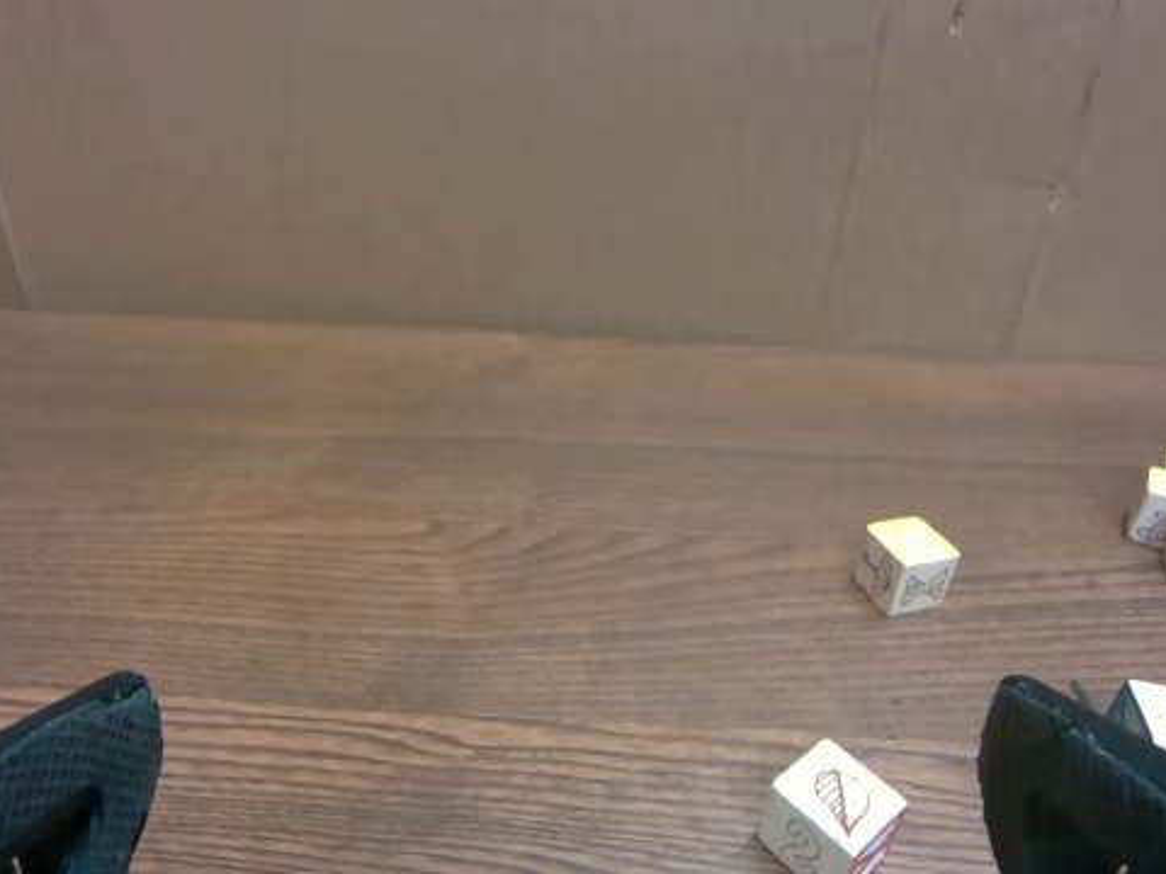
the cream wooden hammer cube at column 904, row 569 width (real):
4.7 centimeters
